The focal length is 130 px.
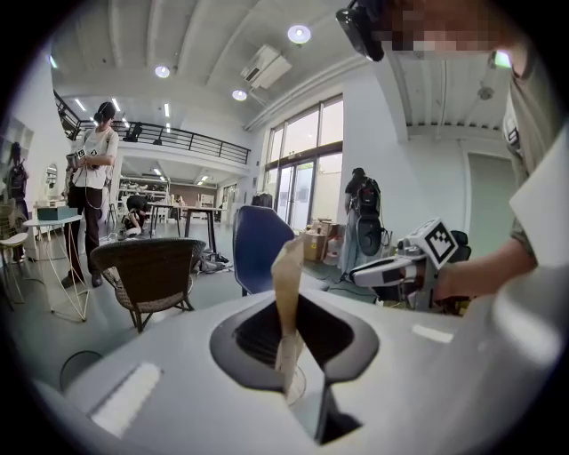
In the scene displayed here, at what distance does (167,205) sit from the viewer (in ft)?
7.072

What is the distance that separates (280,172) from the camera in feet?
15.014

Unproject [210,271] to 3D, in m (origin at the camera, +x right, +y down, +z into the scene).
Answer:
(-0.924, 0.545, 1.450)

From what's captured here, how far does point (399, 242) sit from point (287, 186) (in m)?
4.397

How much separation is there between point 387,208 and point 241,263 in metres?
2.463

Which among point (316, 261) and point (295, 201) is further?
point (295, 201)

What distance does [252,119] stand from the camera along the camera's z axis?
503.3cm

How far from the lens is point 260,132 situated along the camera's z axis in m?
4.900

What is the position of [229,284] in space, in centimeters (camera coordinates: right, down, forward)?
(-60.8, 62.4, 130.5)

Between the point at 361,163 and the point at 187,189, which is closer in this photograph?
the point at 361,163

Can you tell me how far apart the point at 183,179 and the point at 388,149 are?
352.04 inches

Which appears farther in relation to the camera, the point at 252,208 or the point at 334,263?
the point at 334,263

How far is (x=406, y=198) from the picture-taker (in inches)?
70.20

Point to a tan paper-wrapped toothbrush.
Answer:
(286,294)

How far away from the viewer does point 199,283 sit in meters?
1.183

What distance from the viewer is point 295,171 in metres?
4.120

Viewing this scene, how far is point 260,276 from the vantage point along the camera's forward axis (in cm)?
72.6

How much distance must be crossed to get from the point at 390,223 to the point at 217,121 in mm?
6675
